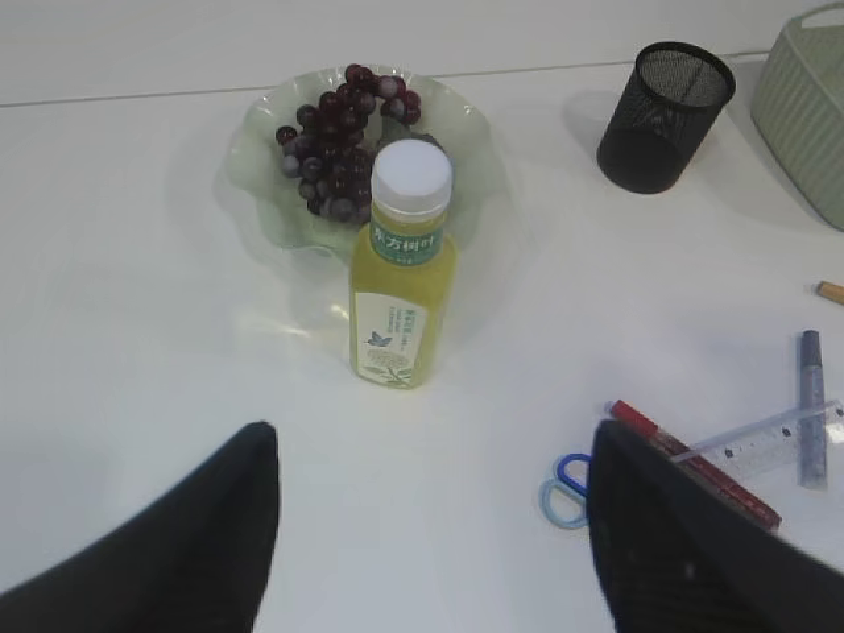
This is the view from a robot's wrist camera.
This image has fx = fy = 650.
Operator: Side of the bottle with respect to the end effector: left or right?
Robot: left
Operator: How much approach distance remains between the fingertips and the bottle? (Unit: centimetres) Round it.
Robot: approx. 23cm
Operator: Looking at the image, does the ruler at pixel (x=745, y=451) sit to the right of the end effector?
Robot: yes
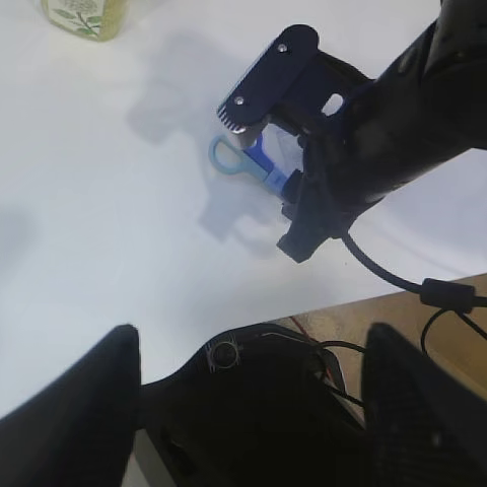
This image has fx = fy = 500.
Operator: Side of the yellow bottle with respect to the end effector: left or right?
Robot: left
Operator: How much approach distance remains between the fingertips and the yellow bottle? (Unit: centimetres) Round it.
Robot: approx. 29cm
